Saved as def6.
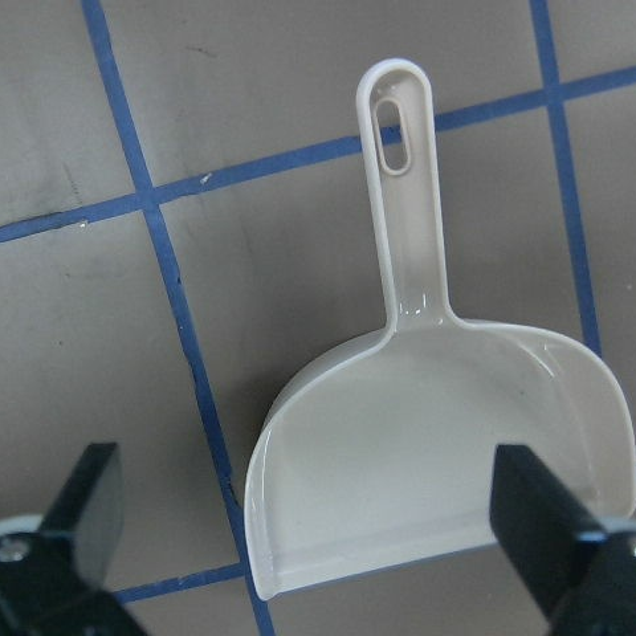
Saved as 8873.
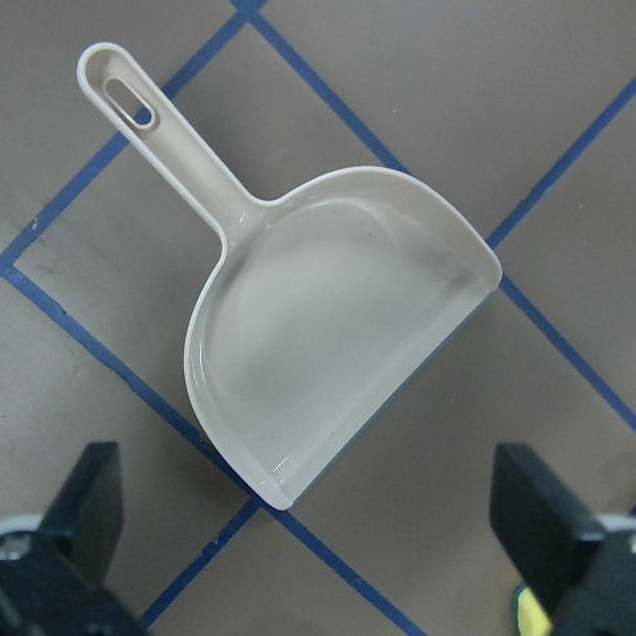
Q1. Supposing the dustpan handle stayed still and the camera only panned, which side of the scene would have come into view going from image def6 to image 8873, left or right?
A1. right

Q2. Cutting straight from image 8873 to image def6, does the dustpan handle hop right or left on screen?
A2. right

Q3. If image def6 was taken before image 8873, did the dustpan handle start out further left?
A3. no

